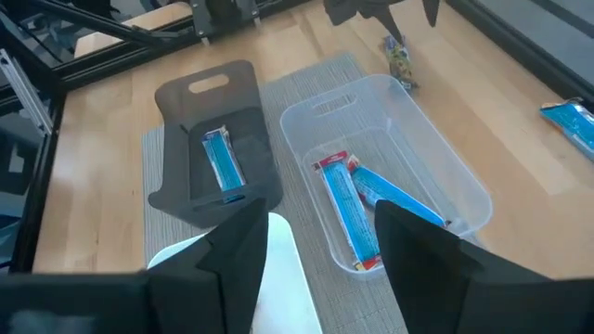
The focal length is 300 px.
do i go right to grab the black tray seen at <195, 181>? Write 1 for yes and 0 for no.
0
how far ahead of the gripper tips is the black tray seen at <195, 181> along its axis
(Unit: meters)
Approximately 0.282 m.
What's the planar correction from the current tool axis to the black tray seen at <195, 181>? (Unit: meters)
0.148 m left, 0.108 m down.
